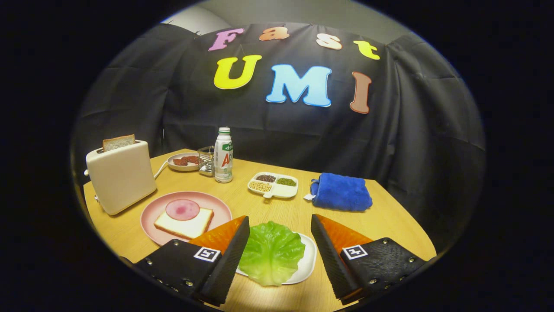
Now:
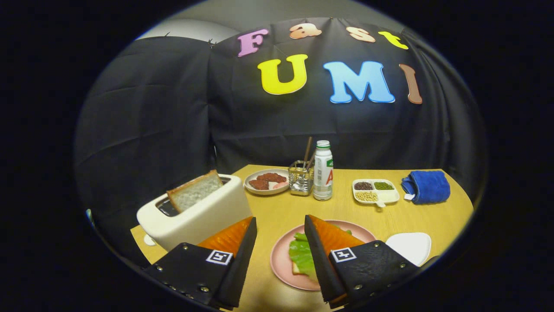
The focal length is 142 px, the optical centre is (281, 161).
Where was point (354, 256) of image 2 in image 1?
on the gripper
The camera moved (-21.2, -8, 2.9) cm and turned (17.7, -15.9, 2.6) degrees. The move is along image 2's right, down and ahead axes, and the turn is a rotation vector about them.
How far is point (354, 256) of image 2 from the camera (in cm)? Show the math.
Match in image 1: it moves with the camera, so can't triangulate
Depth ≈ 5.6 cm
